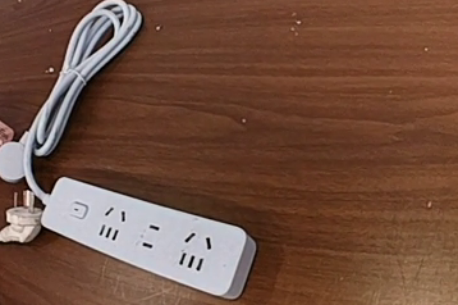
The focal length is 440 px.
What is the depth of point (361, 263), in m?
0.253
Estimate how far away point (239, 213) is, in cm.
29.5
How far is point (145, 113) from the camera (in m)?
0.366
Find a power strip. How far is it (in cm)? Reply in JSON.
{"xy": [202, 253], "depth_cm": 26.1}
